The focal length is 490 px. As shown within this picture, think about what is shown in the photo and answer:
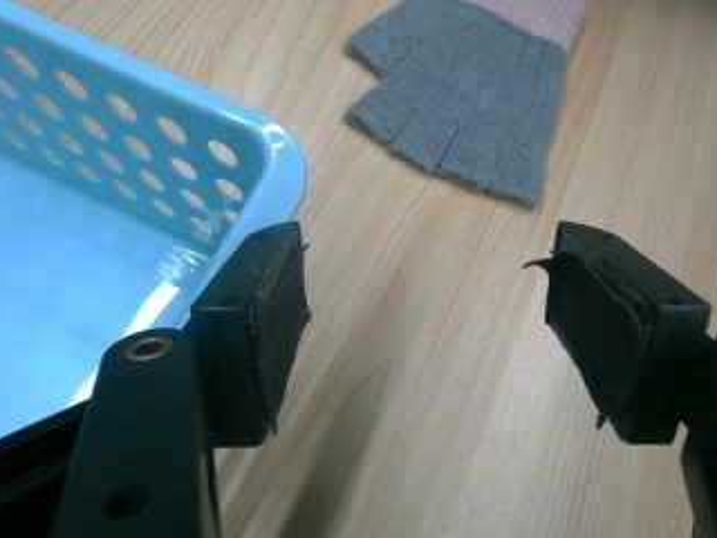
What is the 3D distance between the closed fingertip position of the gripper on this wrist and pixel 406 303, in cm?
8.7

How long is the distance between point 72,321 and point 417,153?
0.499ft

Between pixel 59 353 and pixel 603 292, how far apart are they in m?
0.17

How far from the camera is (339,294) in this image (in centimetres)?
19.1

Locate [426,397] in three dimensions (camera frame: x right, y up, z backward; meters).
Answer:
(0.025, -0.047, -0.177)

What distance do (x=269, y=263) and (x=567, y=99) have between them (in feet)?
0.73

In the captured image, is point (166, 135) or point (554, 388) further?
point (554, 388)

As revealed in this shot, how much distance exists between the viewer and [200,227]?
0.572 feet

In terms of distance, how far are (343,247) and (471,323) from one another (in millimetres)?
60

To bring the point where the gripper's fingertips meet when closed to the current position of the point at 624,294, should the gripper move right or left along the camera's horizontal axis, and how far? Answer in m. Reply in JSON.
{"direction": "right", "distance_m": 0.031}

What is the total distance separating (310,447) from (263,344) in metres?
0.10

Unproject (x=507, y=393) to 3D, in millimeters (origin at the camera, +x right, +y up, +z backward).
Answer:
(57, -47, -180)

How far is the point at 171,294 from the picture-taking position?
0.18 m

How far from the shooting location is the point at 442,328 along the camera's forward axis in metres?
0.19

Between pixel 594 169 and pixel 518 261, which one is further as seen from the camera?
pixel 594 169

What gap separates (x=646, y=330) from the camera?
7.2cm

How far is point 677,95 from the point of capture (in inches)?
10.09

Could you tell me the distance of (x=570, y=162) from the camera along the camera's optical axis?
0.23 m

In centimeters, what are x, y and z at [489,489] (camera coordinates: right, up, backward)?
(4.6, -7.7, -16.6)

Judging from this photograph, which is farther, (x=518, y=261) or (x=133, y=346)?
(x=518, y=261)

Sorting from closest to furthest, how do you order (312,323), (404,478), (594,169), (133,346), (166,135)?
(133,346), (166,135), (404,478), (312,323), (594,169)

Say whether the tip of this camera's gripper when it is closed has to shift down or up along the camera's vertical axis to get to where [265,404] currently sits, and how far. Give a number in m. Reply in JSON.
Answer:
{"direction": "down", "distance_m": 0.027}

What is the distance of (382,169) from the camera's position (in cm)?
21.8

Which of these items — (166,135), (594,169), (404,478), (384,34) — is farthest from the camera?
(384,34)

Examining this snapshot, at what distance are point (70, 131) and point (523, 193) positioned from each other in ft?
0.57

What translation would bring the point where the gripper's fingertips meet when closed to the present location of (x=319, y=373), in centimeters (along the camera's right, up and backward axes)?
(-2.7, -4.2, -7.1)

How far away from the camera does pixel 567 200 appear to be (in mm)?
220
